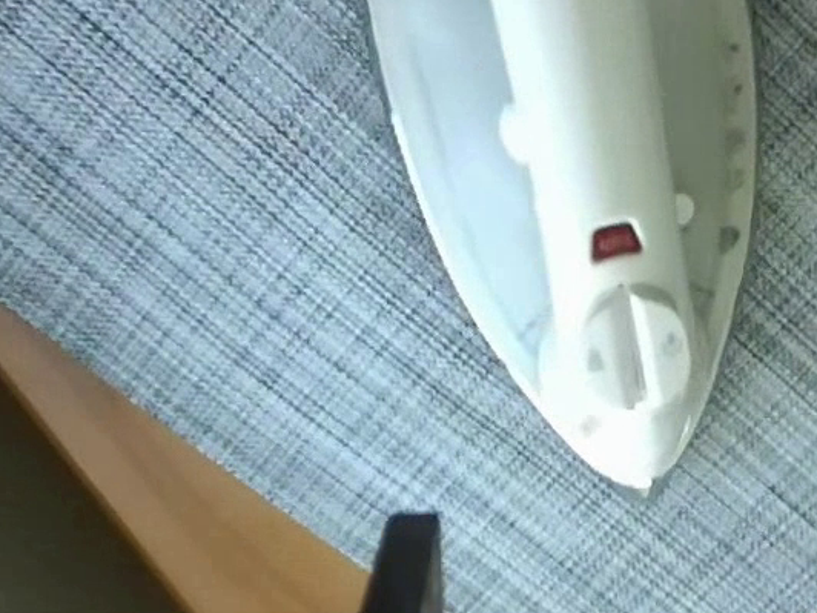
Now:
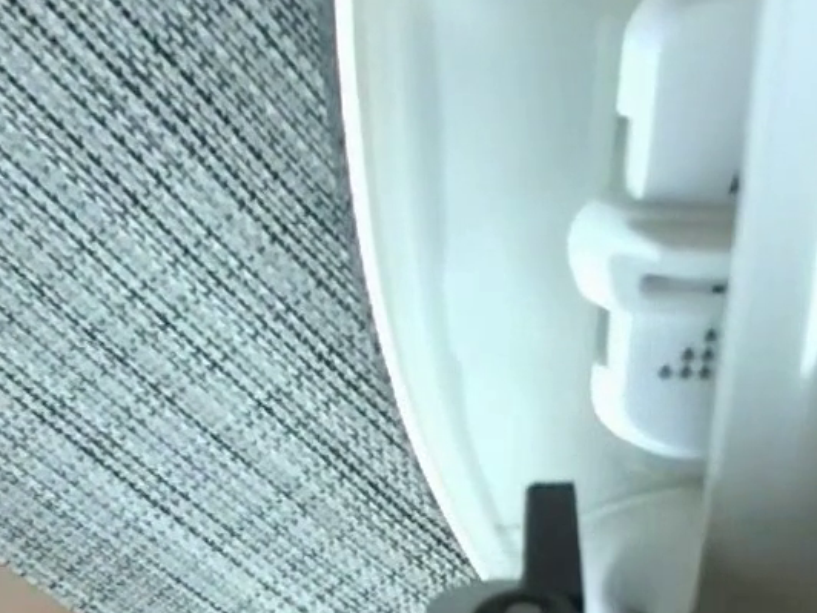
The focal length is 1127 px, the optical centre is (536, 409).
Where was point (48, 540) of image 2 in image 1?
[245, 446]
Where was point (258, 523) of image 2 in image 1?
[368, 422]
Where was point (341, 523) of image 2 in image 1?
[419, 417]
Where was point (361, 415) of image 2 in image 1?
[419, 336]
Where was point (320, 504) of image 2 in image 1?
[403, 405]
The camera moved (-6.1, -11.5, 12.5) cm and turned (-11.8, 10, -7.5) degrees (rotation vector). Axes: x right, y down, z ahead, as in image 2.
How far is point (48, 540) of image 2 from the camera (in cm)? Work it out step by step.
In image 1: (245, 446)
Lens distortion: small
Corrected for the turn = (245, 446) rotated by (11.8, -10, 7.5) degrees = (28, 151)
Disparity in y = 151 - 540 = -389 px
Pixels from centre = 151 - 409 = -258 px
Depth = (focal length * move down - pixels from centre * move ahead) / disparity = (1127 * (-11.5) - (-258) * 12.5) / (-389) = (-12960.5 - (-3225)) / (-389) = -9735.5 / (-389) = 25.0 cm
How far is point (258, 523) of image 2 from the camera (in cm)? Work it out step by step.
In image 1: (368, 422)
Lens distortion: small
Corrected for the turn = (368, 422) rotated by (11.8, -10, 7.5) degrees = (169, 145)
Disparity in y = 145 - 523 = -378 px
Pixels from centre = 145 - 409 = -264 px
Depth = (focal length * move down - pixels from centre * move ahead) / disparity = (1127 * (-11.5) - (-264) * 12.5) / (-378) = (-12960.5 - (-3300)) / (-378) = -9660.5 / (-378) = 25.6 cm
